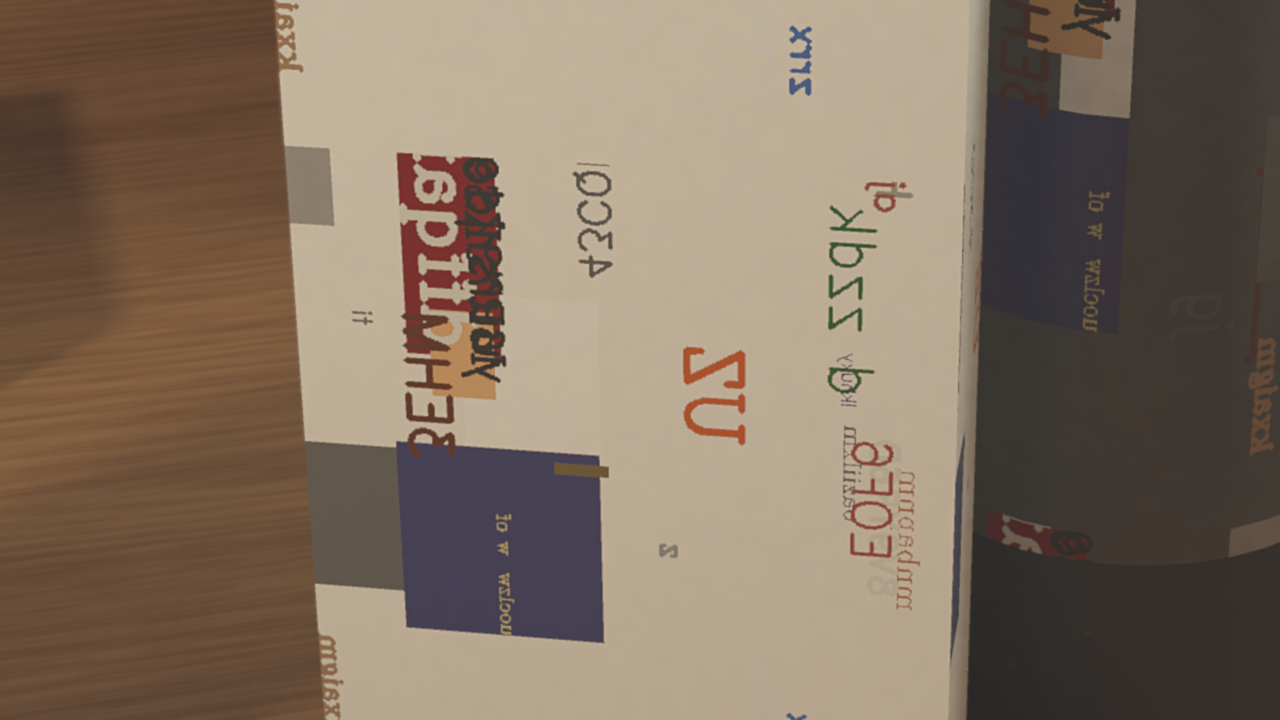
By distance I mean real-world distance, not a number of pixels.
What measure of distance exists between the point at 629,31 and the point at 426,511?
0.083m

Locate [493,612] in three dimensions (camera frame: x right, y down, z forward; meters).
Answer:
(-0.021, 0.037, 0.530)

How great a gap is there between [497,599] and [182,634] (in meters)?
0.109

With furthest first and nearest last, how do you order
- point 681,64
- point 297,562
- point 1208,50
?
point 297,562 → point 1208,50 → point 681,64

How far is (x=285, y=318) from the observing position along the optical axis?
28.40 inches

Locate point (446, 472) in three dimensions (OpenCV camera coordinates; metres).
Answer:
(-0.028, 0.016, 0.520)

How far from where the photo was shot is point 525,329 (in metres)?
0.506

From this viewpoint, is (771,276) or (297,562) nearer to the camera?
(771,276)

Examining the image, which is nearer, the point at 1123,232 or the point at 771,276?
the point at 771,276

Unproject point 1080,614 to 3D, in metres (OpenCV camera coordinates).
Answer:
(0.069, 0.040, 0.567)

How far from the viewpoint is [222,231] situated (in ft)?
2.479

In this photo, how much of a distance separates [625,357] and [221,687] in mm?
134

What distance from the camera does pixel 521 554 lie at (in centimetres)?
52.4

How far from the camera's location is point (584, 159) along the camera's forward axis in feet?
1.614

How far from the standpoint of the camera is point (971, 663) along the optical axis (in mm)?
582

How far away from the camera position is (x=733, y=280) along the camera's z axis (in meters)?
0.497

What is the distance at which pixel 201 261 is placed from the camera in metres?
0.744

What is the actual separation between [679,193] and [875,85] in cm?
3.2

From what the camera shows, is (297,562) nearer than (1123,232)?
No

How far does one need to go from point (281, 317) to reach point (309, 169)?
22.4cm

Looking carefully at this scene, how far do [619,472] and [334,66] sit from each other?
7.2 cm

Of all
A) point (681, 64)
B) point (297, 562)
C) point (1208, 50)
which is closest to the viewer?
point (681, 64)

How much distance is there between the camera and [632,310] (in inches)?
19.76
